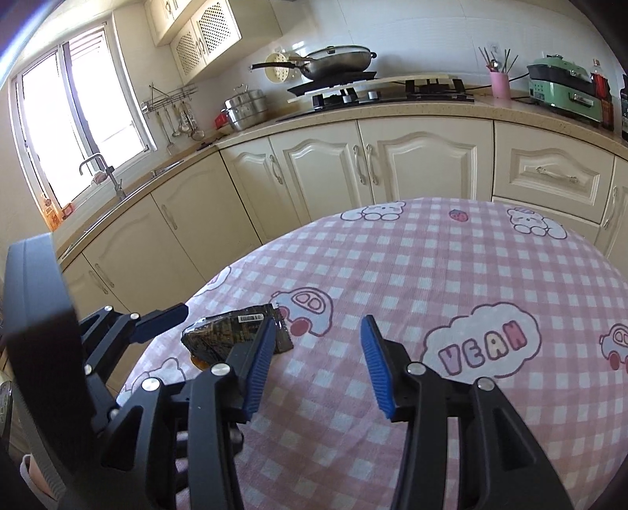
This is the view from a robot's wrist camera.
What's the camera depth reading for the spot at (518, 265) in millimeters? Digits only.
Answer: 160
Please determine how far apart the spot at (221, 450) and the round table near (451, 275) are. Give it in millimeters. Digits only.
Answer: 197
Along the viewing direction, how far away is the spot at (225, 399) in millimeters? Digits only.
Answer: 67
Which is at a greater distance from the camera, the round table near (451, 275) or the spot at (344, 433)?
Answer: round table near (451, 275)
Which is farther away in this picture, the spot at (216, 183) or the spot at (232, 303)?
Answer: spot at (216, 183)
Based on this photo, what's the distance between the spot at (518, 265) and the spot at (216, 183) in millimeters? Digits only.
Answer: 1295
